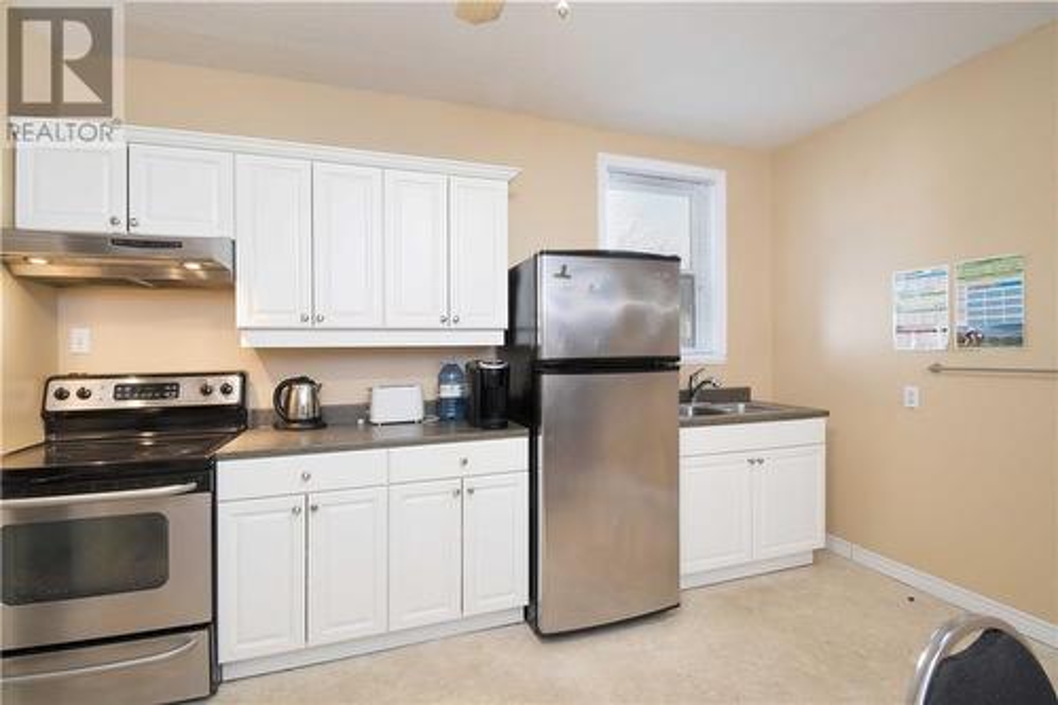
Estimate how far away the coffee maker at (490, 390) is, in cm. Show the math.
Opposite edges: (488, 360), (488, 428)
Physical size: about 32.8 cm
Apparent size = 428 - 360 = 68 px
Focal length: about 520 px
Distance = focal length * physical size / apparent size = 520 * 32.8 / 68 = 250.8 cm
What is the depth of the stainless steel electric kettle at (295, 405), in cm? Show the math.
Opposite edges: (298, 375), (298, 429)
Physical size: about 25.1 cm
Apparent size = 429 - 375 = 54 px
Distance = focal length * physical size / apparent size = 520 * 25.1 / 54 = 241.7 cm
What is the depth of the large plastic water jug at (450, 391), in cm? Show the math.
Opposite edges: (451, 361), (450, 421)
Physical size: about 31.7 cm
Apparent size = sqrt((451 - 450)^2 + (421 - 361)^2) = 60 px
Distance = focal length * physical size / apparent size = 520 * 31.7 / 60 = 274.7 cm
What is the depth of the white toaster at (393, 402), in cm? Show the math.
Opposite edges: (368, 404), (424, 404)
Physical size: about 28.3 cm
Apparent size = 424 - 368 = 56 px
Distance = focal length * physical size / apparent size = 520 * 28.3 / 56 = 262.8 cm
